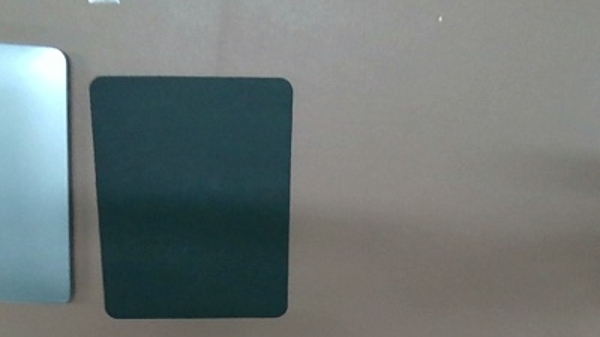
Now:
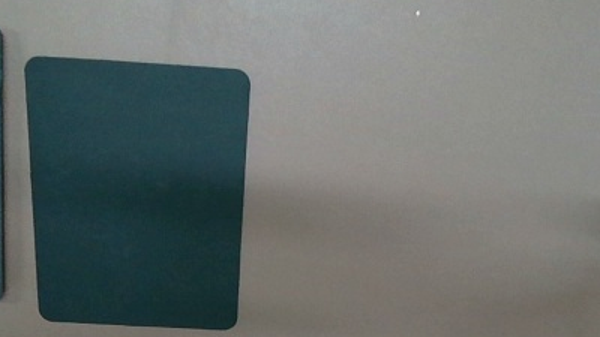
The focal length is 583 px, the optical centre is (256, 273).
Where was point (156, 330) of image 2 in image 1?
[214, 321]
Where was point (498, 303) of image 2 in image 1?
[526, 278]
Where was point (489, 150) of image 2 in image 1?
[510, 138]
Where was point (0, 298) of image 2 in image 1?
[71, 299]
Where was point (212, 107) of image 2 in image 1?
[259, 113]
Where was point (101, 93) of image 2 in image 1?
[158, 106]
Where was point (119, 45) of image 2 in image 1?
[173, 62]
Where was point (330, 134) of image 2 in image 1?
[366, 131]
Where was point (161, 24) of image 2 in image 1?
[211, 42]
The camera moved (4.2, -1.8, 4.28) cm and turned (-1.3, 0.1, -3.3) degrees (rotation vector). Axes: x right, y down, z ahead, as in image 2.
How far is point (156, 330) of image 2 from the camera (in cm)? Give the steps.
Same point in image 1: (214, 321)
Lens distortion: small
Corrected for the turn = (214, 321) rotated by (1.3, -0.1, 3.3) degrees = (211, 305)
Shift in x = 211 − 156 = 55 px
Pixels from centre = 211 − 256 = -45 px
Depth = (focal length × move right − pixels from centre × move ahead) ÷ shift = (583 × 4.2 − (-45) × 4.28) ÷ 55 = (2448.6 − (-192.6)) ÷ 55 = 2641.2 ÷ 55 = 48.0 cm
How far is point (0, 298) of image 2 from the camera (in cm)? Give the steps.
Same point in image 1: (71, 299)
Lens distortion: small
Corrected for the turn = (71, 299) rotated by (1.3, -0.1, 3.3) degrees = (69, 275)
Shift in x = 69 − 0 = 69 px
Pixels from centre = 69 − 256 = -187 px
Depth = (focal length × move right − pixels from centre × move ahead) ÷ shift = (583 × 4.2 − (-187) × 4.28) ÷ 69 = (2448.6 − (-800.36)) ÷ 69 = 3248.96 ÷ 69 = 47.1 cm
